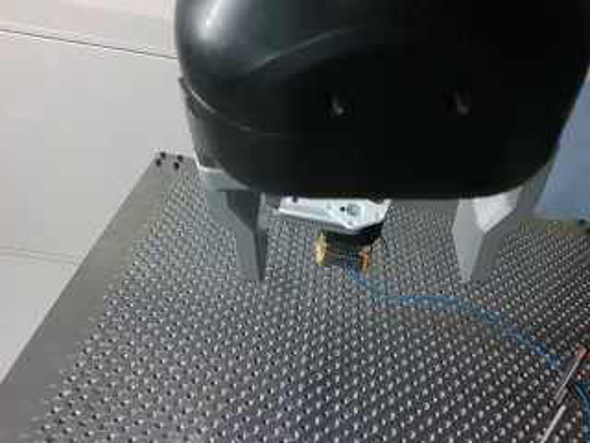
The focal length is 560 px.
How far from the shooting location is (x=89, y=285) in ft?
2.297

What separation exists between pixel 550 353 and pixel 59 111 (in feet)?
4.347

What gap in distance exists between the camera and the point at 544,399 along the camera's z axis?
2.067 feet

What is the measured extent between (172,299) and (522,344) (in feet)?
1.472

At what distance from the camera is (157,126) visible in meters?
1.527

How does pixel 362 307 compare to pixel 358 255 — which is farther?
pixel 362 307

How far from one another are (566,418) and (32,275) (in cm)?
156.6

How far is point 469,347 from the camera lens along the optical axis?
0.690 metres

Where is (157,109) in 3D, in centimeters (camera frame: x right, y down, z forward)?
(-35.9, -29.2, 150.1)

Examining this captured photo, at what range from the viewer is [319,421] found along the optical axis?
56.7cm

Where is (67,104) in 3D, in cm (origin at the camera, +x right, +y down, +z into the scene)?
(-59.0, -30.3, 150.3)

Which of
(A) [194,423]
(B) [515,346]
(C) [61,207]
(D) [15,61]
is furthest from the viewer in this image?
(C) [61,207]

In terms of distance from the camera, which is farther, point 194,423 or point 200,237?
point 200,237

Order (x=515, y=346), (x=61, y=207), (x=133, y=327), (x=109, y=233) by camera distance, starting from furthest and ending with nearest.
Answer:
(x=61, y=207)
(x=109, y=233)
(x=515, y=346)
(x=133, y=327)

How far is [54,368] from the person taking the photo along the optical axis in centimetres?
58.7

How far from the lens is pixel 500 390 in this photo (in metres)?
0.635

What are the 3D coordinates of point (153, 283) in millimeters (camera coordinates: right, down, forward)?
(-178, 78, 718)

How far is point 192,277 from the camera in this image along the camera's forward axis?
0.737 metres

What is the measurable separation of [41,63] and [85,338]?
105.0 cm

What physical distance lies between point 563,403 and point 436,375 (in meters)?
0.146

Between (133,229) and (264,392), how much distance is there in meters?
0.339

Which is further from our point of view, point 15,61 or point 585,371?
point 15,61

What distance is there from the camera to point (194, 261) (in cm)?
76.7
